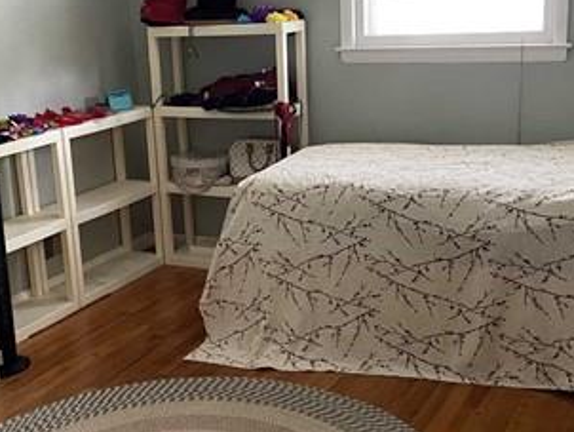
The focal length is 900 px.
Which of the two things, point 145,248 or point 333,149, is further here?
point 145,248

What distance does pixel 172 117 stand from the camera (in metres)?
4.31

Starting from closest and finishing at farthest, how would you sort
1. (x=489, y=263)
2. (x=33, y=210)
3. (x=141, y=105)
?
(x=489, y=263)
(x=33, y=210)
(x=141, y=105)

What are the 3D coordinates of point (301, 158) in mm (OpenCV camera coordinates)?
(56, -237, 3755)

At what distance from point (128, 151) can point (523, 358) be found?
2386 mm

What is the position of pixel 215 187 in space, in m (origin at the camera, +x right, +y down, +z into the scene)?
(-0.34, -0.14, 4.24)

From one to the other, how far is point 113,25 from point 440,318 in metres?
2.29

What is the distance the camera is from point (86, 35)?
4262 millimetres

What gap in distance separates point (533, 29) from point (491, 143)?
51 centimetres

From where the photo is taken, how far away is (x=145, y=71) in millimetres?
4634

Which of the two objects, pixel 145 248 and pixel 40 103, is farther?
pixel 145 248

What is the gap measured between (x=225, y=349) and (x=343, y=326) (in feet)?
1.54

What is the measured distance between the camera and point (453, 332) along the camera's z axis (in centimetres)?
319

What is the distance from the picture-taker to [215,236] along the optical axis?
4.65 m

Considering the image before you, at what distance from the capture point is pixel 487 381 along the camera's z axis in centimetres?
315

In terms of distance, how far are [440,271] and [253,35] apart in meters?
1.61

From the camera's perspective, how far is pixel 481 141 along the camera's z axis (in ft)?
13.2

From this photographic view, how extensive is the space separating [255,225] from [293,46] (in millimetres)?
1151

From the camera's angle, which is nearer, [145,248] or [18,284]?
[18,284]

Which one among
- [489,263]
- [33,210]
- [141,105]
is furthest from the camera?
[141,105]

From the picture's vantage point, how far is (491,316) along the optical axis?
3.13m

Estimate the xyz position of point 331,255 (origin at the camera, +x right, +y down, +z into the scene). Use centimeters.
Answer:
(16, 14, 330)

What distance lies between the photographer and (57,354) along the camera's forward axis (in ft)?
11.4
